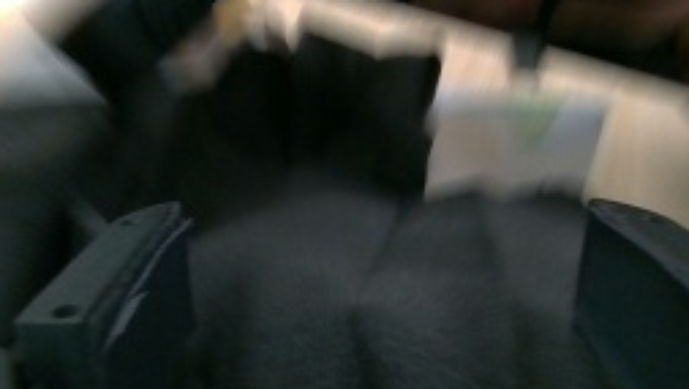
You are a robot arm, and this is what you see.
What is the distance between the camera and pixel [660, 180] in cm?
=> 30.4
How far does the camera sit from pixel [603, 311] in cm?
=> 9.5
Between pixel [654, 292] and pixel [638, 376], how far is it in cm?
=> 1.3
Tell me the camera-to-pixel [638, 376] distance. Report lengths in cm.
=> 8.5
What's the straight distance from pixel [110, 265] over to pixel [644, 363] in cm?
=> 7.6
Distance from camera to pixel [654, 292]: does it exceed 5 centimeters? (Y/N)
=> Y
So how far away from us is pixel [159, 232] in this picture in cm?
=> 8.9
